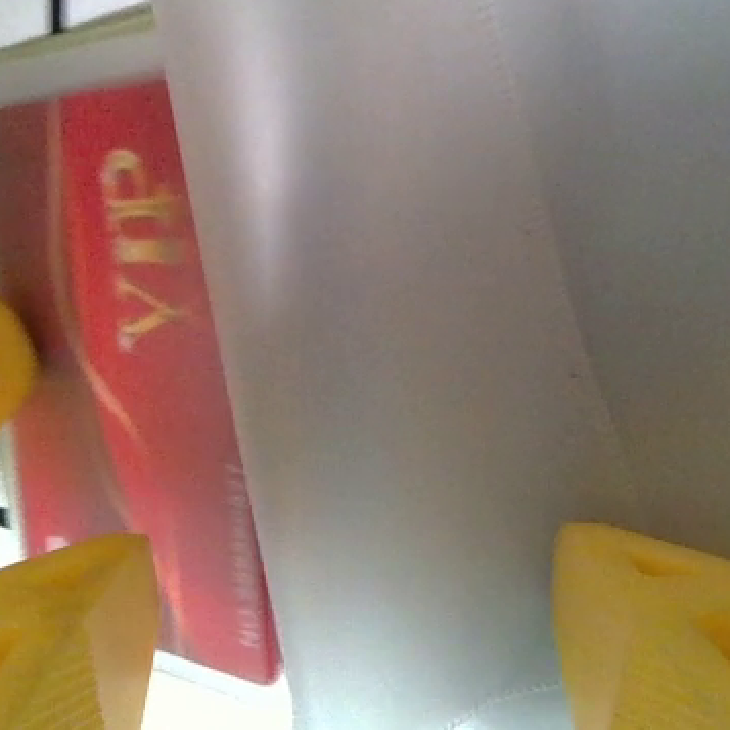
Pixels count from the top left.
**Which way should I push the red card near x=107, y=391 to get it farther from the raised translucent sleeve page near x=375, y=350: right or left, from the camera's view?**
left

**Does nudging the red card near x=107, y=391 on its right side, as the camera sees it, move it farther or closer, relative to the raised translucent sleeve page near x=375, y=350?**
farther

